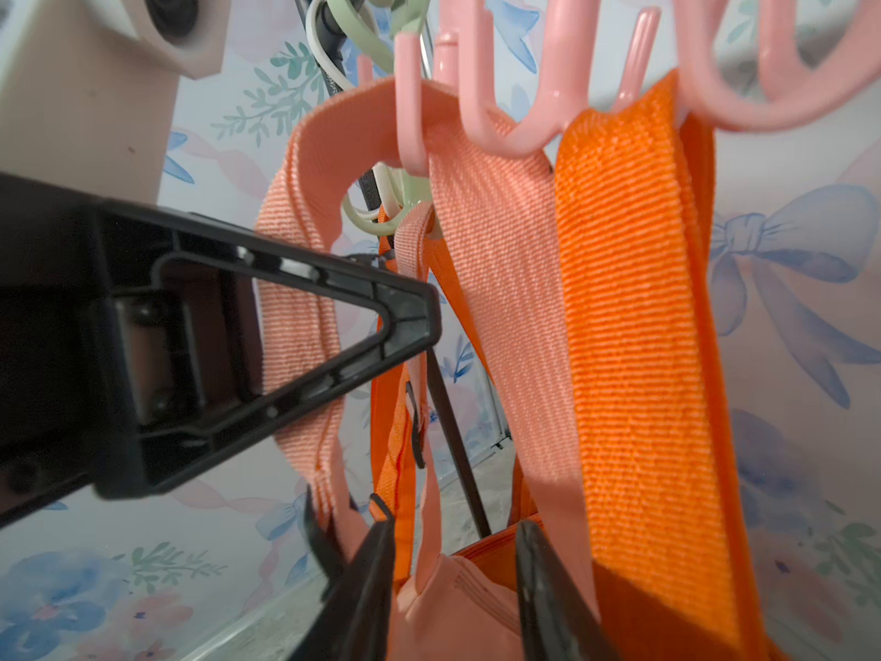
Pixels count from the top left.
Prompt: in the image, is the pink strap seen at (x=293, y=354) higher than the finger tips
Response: Yes.

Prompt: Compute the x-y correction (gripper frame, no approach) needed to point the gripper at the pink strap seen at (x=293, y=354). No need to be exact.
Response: 5 cm to the left, 4 cm up.

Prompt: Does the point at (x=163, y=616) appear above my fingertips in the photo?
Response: No.

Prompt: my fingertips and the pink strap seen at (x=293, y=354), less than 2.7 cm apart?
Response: No.

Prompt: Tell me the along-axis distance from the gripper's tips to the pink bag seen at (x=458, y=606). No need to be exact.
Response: Approximately 10 cm.

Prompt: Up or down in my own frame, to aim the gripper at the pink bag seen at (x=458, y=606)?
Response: Down.

